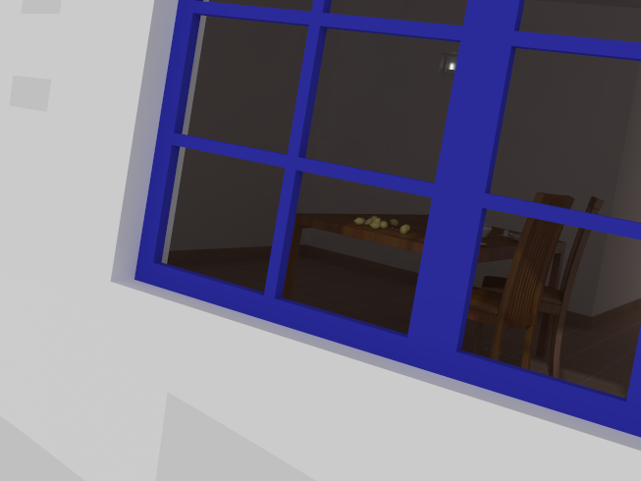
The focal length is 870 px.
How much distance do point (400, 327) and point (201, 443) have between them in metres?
3.67

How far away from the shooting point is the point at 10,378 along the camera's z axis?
2.42 metres

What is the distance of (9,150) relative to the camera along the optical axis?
2414 millimetres

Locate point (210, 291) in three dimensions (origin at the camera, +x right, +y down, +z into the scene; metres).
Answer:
(-0.27, 0.12, 2.16)

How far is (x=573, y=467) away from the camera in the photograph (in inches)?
63.5

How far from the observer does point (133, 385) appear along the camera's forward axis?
218 cm

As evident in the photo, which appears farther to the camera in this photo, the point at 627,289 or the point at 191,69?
the point at 627,289

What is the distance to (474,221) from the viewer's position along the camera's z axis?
179 cm

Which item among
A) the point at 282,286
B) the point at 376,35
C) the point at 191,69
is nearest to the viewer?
the point at 282,286

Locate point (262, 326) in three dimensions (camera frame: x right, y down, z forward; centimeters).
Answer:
(-13, 20, 201)

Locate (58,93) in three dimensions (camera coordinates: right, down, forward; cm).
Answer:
(-69, -39, 231)

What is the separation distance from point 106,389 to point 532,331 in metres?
2.63

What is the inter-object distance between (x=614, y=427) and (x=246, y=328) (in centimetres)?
82

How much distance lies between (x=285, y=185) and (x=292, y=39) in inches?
214

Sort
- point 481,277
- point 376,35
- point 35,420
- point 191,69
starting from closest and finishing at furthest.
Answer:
1. point 191,69
2. point 35,420
3. point 481,277
4. point 376,35

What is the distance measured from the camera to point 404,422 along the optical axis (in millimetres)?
1795

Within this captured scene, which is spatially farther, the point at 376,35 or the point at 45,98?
the point at 376,35

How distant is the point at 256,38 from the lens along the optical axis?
6841mm

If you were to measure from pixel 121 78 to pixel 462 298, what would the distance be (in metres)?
1.03

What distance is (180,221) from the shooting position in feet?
21.5

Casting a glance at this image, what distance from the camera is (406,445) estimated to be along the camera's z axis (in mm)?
1794

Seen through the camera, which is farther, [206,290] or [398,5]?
[398,5]

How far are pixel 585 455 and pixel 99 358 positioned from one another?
123cm
